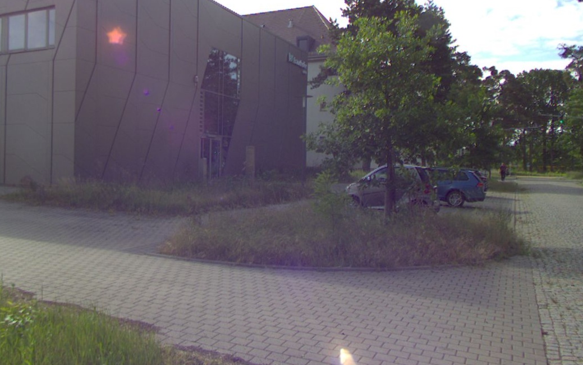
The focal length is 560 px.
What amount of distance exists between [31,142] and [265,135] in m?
19.0

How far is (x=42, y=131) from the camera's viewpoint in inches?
826

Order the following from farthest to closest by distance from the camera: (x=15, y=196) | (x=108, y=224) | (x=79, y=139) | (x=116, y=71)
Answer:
(x=116, y=71) > (x=79, y=139) > (x=15, y=196) > (x=108, y=224)

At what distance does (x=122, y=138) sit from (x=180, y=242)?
15.8 m

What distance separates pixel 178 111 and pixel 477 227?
18.6 meters

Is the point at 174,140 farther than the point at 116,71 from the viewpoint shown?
Yes

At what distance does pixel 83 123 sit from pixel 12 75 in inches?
159

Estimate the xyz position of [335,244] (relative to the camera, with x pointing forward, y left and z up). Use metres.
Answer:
(8.72, -0.63, -0.90)

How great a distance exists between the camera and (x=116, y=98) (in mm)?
22789

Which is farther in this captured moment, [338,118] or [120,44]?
[120,44]

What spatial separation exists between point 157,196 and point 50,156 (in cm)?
826

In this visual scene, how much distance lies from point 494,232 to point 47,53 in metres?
17.5

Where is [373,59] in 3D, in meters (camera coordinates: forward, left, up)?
(12.97, -1.81, 2.67)

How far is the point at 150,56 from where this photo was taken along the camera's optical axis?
24.9 metres

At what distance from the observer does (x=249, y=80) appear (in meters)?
35.4

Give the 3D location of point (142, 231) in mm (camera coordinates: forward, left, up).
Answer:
(10738, 2940, -946)

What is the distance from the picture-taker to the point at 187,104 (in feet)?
93.1

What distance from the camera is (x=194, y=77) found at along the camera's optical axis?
28.8 m

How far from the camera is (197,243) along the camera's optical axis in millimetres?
8600

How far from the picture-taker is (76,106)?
2049cm

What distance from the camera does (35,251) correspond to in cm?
809

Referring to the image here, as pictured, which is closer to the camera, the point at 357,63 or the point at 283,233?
the point at 283,233

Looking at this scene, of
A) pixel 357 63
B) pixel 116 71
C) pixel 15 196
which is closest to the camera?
pixel 357 63
